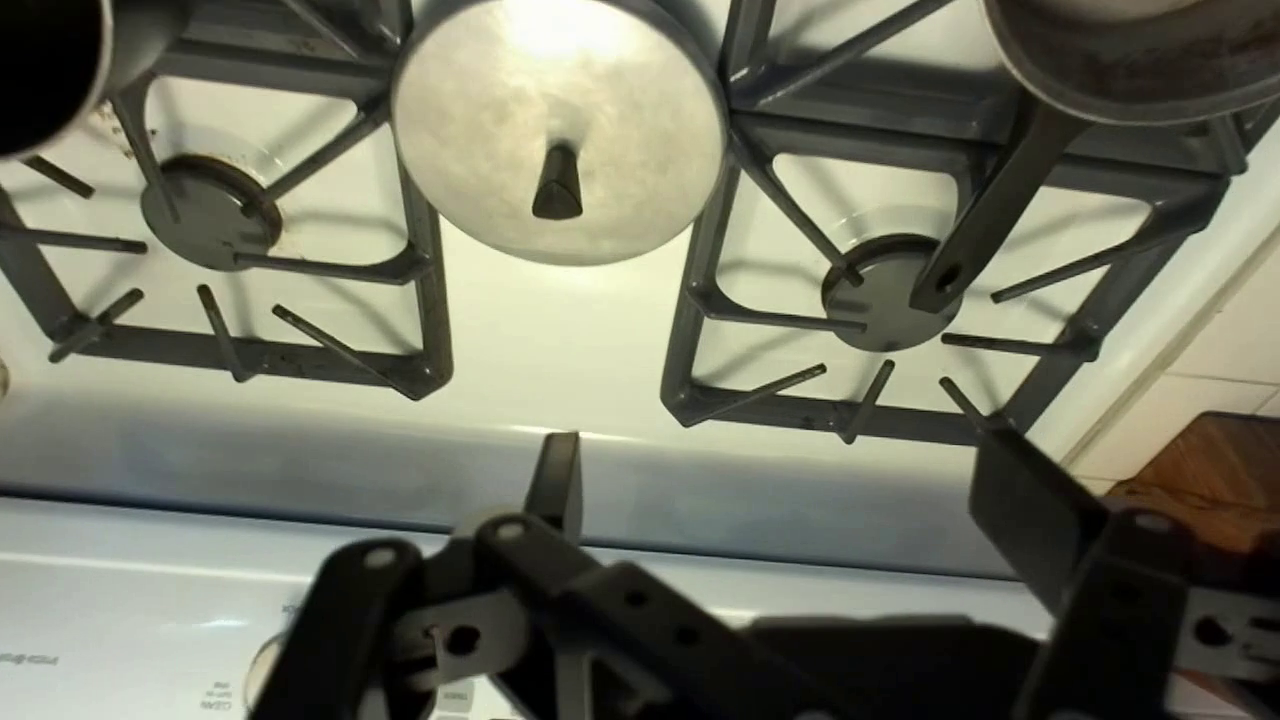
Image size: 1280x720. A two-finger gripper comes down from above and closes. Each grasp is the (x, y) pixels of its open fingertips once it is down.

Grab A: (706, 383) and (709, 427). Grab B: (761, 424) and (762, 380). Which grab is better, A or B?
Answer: A

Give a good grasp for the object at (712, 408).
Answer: [[703, 385], [721, 423]]

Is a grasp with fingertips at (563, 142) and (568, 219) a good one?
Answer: Yes

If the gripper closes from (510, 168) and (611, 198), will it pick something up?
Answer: Yes

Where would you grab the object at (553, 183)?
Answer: [[516, 174], [604, 189]]

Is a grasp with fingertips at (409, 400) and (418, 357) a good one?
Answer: Yes

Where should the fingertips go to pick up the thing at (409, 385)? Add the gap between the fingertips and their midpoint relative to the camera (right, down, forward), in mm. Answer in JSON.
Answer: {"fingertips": [[395, 400], [413, 356]], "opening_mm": 53, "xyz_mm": [-164, 11, 501]}

